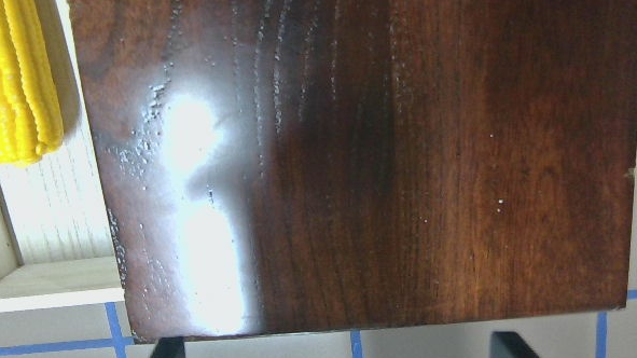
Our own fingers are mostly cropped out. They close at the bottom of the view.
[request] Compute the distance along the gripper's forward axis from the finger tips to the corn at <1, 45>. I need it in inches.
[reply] Around 5.1 in forward.
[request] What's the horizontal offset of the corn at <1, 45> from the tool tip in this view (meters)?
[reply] I'd say 0.177 m to the left.
